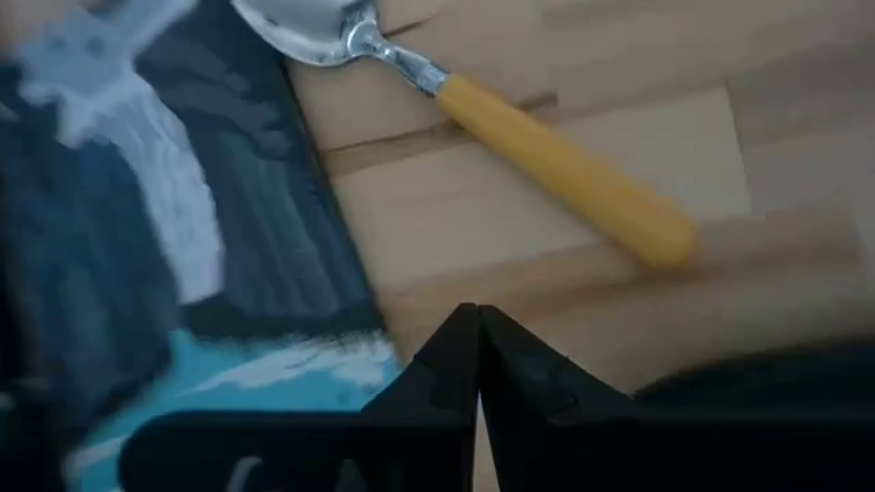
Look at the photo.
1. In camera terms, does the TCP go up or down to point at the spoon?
up
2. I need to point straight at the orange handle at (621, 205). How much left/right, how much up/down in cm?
right: 4.7 cm; up: 2.1 cm
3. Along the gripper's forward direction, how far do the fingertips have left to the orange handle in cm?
approximately 3.9 cm
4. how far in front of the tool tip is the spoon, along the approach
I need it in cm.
approximately 7.8 cm
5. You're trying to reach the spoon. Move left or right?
left
